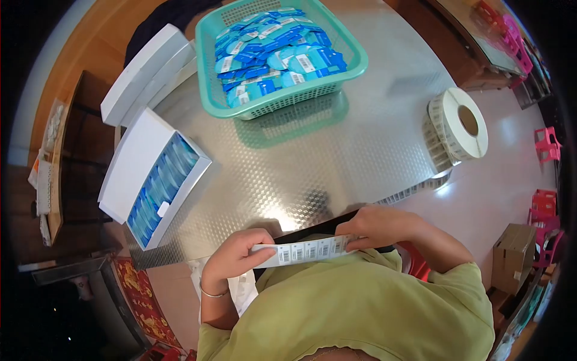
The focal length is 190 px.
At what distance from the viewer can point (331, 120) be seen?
42.6 cm

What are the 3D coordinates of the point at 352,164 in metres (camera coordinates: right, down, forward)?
(0.661, -0.245, 1.854)

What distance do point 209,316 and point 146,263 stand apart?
0.898ft

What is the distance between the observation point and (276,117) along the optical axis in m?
0.37

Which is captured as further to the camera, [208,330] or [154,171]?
[154,171]

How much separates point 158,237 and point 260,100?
0.38 m

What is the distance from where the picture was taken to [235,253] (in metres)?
0.26

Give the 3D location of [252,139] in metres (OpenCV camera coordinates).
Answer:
(-0.087, -0.115, 0.425)

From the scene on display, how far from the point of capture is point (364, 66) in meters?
0.24

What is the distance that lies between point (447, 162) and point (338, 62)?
33.5 cm

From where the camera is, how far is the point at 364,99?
159.5 cm

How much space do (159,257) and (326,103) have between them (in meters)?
0.55

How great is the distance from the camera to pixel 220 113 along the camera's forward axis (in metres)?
0.26

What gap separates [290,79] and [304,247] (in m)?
0.29

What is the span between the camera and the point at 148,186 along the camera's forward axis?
0.33 metres

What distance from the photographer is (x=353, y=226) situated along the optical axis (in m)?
0.27

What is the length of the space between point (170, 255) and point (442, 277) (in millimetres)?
548

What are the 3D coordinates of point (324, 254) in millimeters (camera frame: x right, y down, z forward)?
(61, 114, 300)

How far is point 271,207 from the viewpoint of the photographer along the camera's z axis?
6232 millimetres

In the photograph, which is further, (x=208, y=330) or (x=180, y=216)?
(x=180, y=216)
